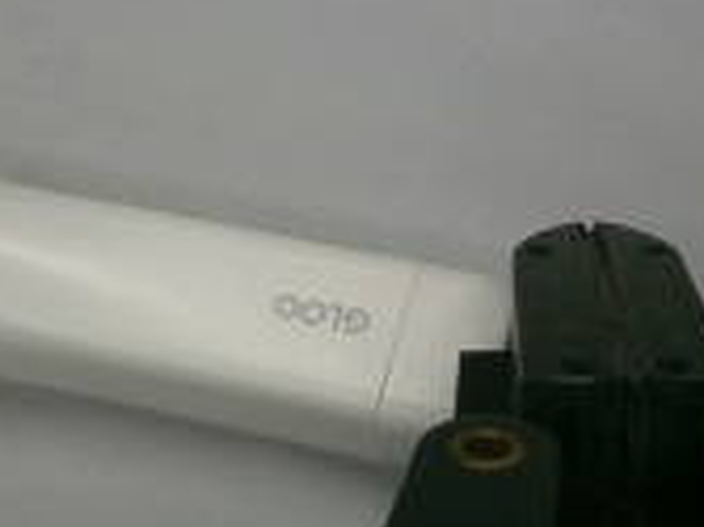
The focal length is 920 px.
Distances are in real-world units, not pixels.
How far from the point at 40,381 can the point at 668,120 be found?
8.9 cm

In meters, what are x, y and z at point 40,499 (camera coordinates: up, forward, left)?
(-0.028, 0.118, 0.036)

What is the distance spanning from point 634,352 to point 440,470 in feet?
0.064

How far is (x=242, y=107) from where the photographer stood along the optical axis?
0.141 m

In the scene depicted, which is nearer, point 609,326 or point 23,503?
point 609,326

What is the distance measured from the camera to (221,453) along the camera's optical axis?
0.382 feet

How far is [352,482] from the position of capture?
111 mm

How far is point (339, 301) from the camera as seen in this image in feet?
0.293

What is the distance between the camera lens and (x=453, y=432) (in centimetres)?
7.0

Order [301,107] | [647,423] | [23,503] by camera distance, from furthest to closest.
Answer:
[301,107] > [23,503] > [647,423]

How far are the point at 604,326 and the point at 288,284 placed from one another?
31 mm

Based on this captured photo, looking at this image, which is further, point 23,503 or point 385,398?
point 23,503

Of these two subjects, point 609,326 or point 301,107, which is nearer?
point 609,326

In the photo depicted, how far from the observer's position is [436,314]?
8.8cm

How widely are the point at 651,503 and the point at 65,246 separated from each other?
0.062m

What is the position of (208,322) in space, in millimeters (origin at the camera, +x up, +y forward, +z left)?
(-6, 91, 13)

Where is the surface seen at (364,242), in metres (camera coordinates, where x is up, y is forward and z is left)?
(0.003, 0.126, -0.002)

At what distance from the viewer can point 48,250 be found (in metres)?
0.100

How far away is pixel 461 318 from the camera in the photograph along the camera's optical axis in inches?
3.43

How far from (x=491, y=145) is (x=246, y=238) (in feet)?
0.159

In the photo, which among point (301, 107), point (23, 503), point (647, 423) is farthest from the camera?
point (301, 107)

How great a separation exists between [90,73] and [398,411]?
8.8 centimetres

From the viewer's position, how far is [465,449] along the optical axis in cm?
6.8
